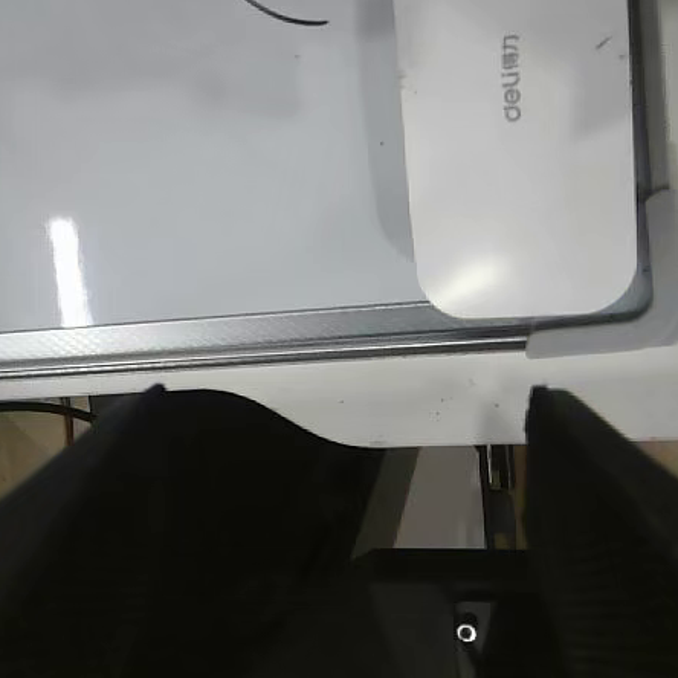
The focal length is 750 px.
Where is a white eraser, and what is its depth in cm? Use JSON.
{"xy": [519, 130], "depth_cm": 20.2}
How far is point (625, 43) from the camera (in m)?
0.195
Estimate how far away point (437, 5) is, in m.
0.204
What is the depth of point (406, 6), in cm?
20.6
